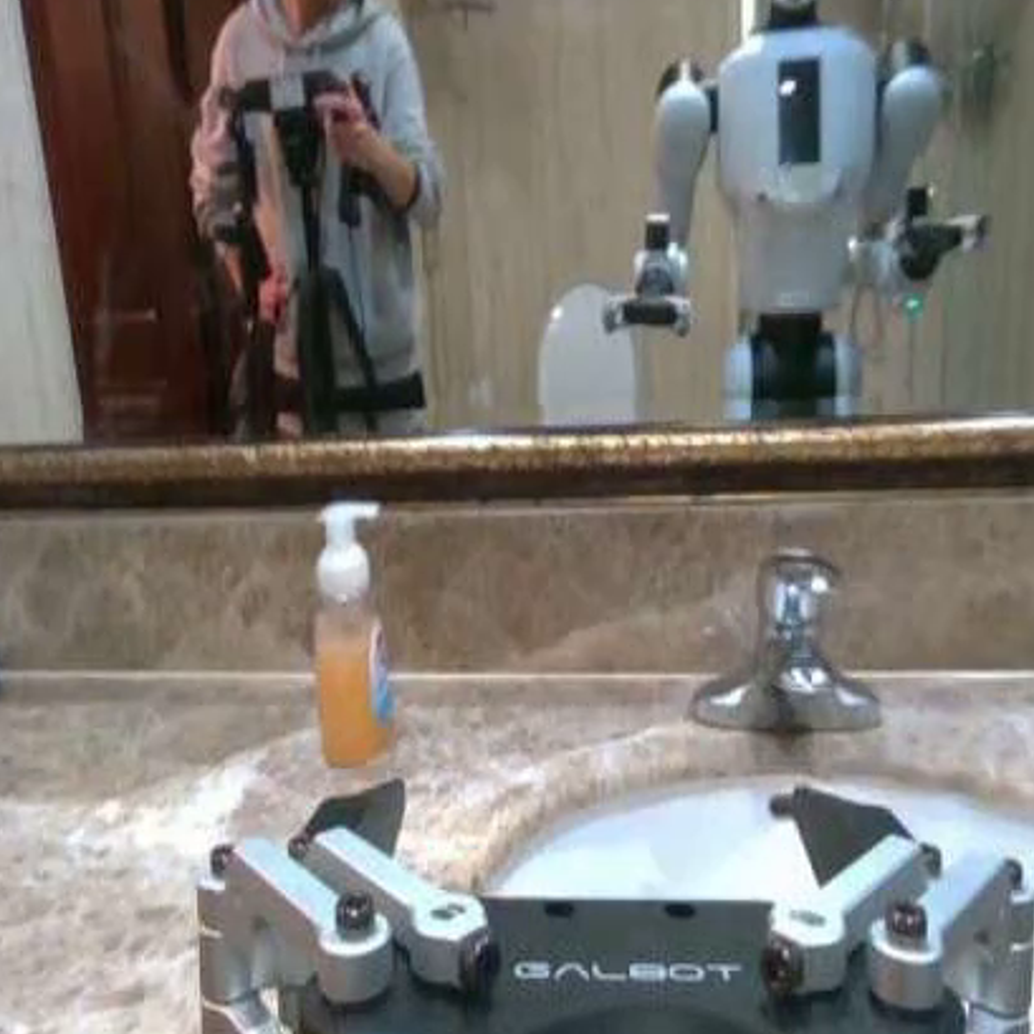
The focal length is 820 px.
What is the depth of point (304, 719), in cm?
63.2
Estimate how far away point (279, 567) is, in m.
0.674
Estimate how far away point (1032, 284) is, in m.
2.068
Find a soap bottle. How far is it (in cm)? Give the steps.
Location: (350, 645)
Edge pixels: (315, 637), (381, 633)
Apparent span = sqrt((381 - 315)**2 + (637 - 633)**2) = 66 px
Actual span ~ 4.5 cm
Depth = focal length * actual span / apparent span = 820 * 4.5 / 66 = 55.9 cm
